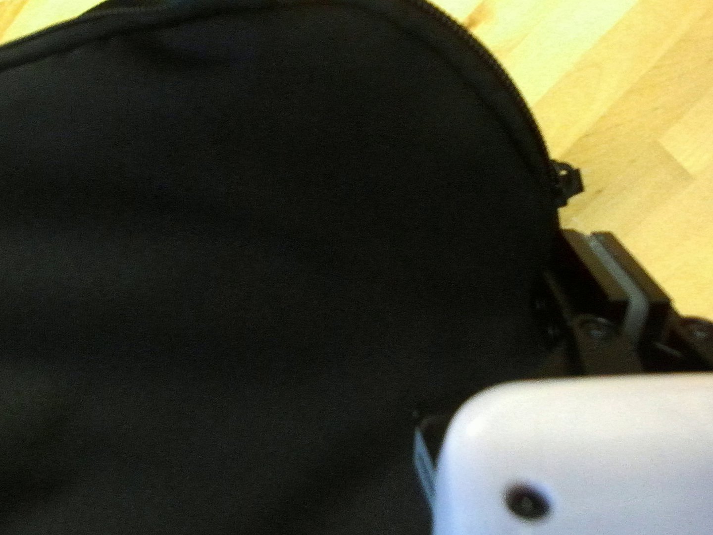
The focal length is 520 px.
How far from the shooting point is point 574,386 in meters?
0.089

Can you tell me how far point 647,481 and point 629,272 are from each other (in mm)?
80

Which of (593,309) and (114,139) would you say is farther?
(114,139)

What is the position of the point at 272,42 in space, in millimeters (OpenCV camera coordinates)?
(-24, -63, 147)

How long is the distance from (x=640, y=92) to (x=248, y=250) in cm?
21.5

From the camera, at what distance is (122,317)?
15.3 centimetres

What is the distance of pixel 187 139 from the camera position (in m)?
0.150

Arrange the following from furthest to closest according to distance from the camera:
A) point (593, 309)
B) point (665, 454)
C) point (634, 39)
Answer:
point (634, 39) → point (593, 309) → point (665, 454)

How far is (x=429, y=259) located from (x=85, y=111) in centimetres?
10.6

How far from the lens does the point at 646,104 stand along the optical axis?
25.2cm

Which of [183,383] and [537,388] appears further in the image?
[183,383]

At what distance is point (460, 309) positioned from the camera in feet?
0.499

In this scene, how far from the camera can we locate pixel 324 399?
0.499 ft

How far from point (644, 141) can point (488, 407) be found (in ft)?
0.737

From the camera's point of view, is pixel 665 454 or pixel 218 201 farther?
pixel 218 201

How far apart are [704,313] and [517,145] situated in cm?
18.0

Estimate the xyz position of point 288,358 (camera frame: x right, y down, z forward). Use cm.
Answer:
(-2.0, 2.7, 15.3)

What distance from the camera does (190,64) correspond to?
149 millimetres

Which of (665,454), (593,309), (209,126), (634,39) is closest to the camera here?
(665,454)

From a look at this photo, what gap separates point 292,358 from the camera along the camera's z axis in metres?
0.153

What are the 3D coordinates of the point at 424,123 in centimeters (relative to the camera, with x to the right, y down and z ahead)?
(2.0, -4.2, 15.0)

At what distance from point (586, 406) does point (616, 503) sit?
1.9 centimetres

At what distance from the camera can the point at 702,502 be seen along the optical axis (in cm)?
6.3
